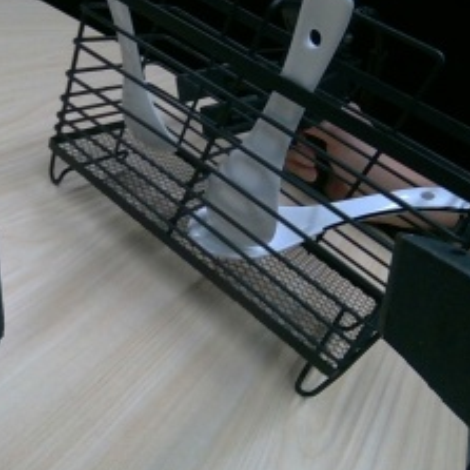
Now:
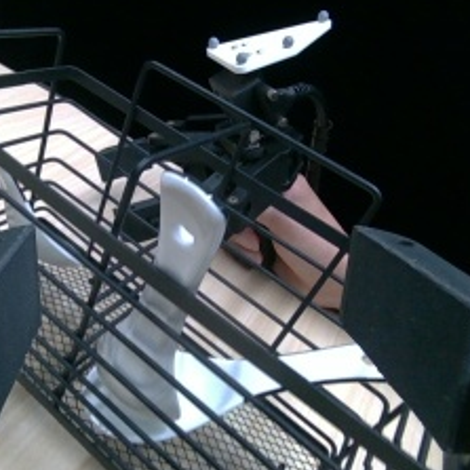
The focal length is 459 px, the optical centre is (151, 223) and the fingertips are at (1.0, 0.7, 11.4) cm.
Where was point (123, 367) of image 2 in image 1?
[240, 180]
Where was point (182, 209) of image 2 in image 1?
[318, 12]
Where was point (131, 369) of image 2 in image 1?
[247, 179]
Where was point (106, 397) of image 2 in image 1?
[213, 225]
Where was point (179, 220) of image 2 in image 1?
[314, 23]
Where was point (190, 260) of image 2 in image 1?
[316, 64]
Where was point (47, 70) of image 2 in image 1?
out of view
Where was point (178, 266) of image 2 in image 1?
[302, 73]
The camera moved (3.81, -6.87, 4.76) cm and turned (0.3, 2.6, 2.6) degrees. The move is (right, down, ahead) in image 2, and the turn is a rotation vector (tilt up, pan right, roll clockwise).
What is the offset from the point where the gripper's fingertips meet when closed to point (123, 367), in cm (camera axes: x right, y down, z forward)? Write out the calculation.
In image 1: (240, 180)
Lens distortion: small
With the camera's turn undone = (240, 180) rotated by (-0.3, -2.6, -2.6) degrees = (217, 179)
Shift in y = 179 - 367 = -188 px
Pixels from centre = 179 - 223 = -44 px
Depth = (focal length * move down - pixels from centre * move ahead) / shift = (459 * (-6.87) - (-44) * 4.76) / (-188) = (-3153.33 - (-209.44)) / (-188) = -2943.89 / (-188) = 15.7 cm
Right of the camera = (x - centre x) * depth / focal length = (123 - 151) * 15.7 / 459 = -1.0 cm
Down from the camera = (y - centre y) * depth / focal length = (367 - 223) * 15.7 / 459 = 4.9 cm
Offset = (right, down, depth) - fingertips = (-1.0, 4.9, 15.7) - (1.0, 0.7, 11.4) = (-2.0, 4.2, 4.3) cm
Between the fingers? no
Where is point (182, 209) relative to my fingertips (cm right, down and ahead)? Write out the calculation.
In image 1: (318, 12)
Lens distortion: small
With the camera's turn undone = (318, 12) rotated by (-0.3, -2.6, -2.6) degrees = (285, 11)
Shift in y = 11 - 209 = -198 px
Pixels from centre = 11 - 223 = -212 px
Depth = (focal length * move down - pixels from centre * move ahead) / shift = (459 * (-6.87) - (-212) * 4.76) / (-198) = (-3153.33 - (-1009.12)) / (-198) = -2144.21 / (-198) = 10.8 cm
Right of the camera = (x - centre x) * depth / focal length = (182 - 151) * 10.8 / 459 = 0.7 cm
Down from the camera = (y - centre y) * depth / focal length = (209 - 223) * 10.8 / 459 = -0.3 cm
Offset = (right, down, depth) - fingertips = (0.7, -0.3, 10.8) - (1.0, 0.7, 11.4) = (-0.3, -1.0, -0.6) cm
Between the fingers? maybe
